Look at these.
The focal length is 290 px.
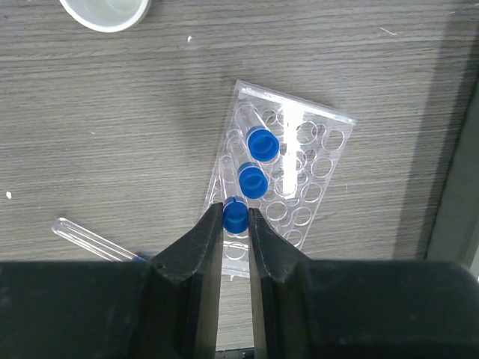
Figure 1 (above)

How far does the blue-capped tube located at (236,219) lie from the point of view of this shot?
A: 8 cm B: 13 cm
B: 13 cm
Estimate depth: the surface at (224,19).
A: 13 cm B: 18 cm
B: 18 cm
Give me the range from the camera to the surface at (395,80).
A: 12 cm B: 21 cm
B: 21 cm
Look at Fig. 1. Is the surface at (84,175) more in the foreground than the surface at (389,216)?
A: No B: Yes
B: Yes
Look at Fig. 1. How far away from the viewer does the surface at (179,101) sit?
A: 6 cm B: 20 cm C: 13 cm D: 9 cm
B: 20 cm
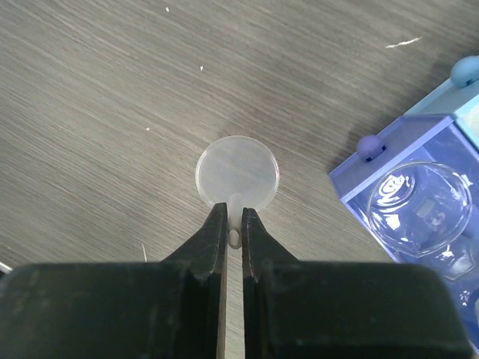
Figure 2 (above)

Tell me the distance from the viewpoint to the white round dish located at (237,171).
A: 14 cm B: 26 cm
B: 26 cm
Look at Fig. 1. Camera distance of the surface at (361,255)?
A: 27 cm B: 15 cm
A: 27 cm
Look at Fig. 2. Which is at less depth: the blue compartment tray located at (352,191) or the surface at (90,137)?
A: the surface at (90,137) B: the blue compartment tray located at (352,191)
B: the blue compartment tray located at (352,191)
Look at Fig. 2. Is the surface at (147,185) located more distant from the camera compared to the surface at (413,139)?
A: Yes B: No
A: Yes
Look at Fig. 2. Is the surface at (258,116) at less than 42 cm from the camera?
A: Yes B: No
A: Yes
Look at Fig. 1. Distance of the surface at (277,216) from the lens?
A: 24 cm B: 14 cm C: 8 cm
A: 24 cm
